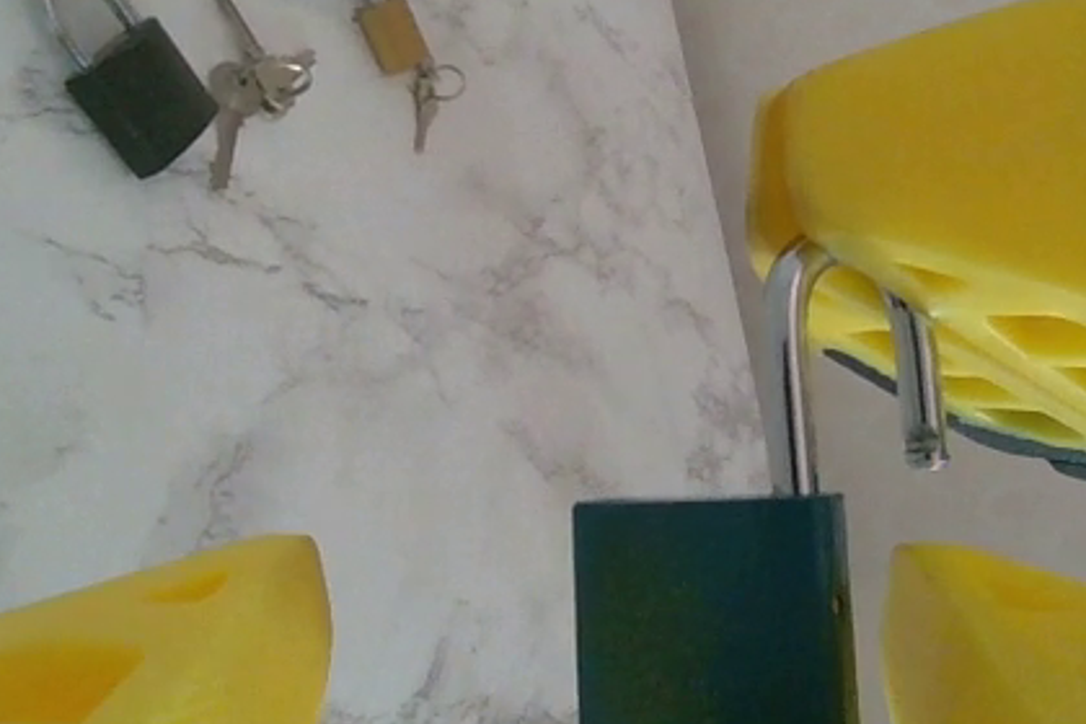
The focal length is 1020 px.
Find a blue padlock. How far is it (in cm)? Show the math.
Pixel: (709, 645)
Edge pixels: (574, 537), (843, 520)
Apparent size = sqrt((843 - 574)^2 + (537 - 520)^2) = 270 px
Physical size: about 2.3 cm
Distance from the camera = focal length * physical size / apparent size = 1020 * 2.3 / 270 = 8.7 cm
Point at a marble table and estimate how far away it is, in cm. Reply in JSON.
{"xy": [6, 412], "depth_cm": 20.2}
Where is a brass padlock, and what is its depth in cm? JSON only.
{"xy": [389, 34], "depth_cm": 35.6}
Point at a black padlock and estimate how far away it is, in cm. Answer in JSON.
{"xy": [130, 89], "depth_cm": 23.5}
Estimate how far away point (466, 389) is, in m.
0.36
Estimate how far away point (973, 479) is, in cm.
72.5
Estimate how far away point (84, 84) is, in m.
0.23
